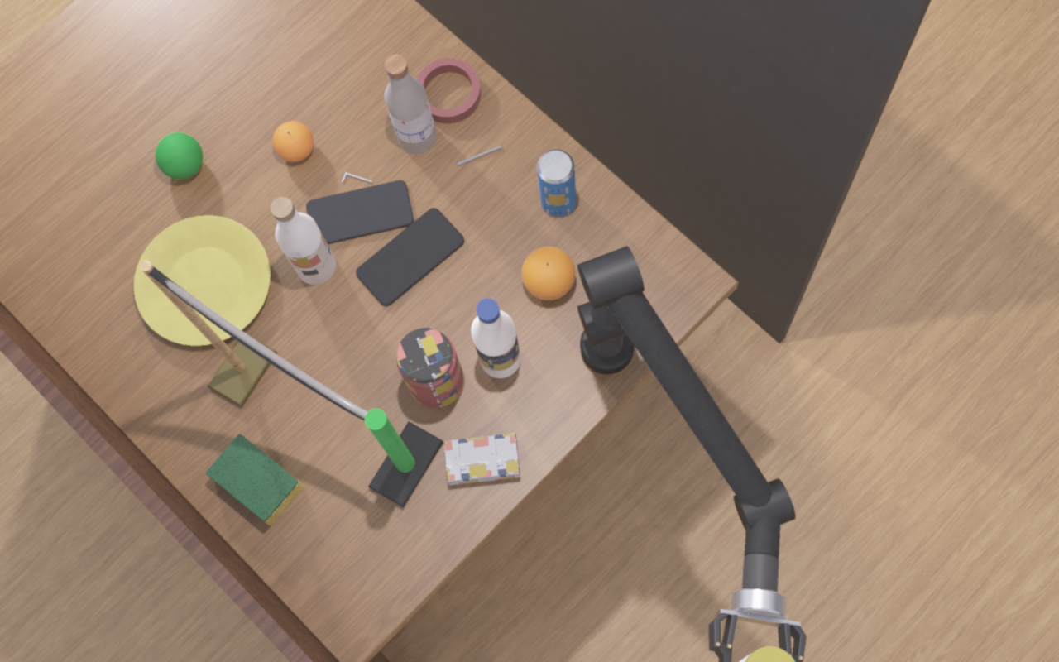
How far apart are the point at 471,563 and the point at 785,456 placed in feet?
2.209

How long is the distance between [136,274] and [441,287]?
1.489ft

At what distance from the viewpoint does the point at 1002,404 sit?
281.8 centimetres

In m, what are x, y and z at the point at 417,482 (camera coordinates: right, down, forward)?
(-0.158, 0.213, 1.944)

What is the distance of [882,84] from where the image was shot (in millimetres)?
1781

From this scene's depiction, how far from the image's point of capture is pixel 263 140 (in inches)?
83.77

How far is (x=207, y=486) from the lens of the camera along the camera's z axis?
1971mm

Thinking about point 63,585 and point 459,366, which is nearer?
point 459,366

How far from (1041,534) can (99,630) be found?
1894 mm

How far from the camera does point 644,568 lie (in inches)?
108.57

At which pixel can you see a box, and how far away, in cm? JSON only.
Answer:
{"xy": [481, 458], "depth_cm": 193.3}

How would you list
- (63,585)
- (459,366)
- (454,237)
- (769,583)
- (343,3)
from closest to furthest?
(769,583) → (459,366) → (454,237) → (343,3) → (63,585)

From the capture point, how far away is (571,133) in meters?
2.885

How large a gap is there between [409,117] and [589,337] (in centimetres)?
42.7

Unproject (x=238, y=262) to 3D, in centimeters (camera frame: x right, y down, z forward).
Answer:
(-43.6, -10.2, 206.6)

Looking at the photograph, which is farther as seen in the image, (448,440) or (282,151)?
(282,151)

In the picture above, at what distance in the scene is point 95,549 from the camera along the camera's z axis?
282.6cm

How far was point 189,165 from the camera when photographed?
81.35 inches
